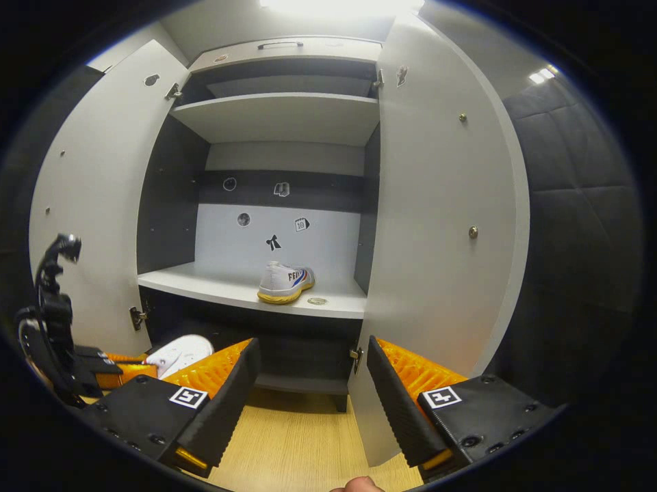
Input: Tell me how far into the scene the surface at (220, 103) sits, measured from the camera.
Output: 34.2cm
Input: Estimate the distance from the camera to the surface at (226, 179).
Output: 58.5cm
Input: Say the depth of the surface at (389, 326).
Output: 23.2cm
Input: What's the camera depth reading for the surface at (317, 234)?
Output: 61.0cm
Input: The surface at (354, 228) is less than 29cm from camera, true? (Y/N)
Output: N
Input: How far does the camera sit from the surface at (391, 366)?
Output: 10.0cm
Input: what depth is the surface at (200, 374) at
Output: 7.9cm
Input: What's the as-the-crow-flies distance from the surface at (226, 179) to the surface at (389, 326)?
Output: 61.7cm
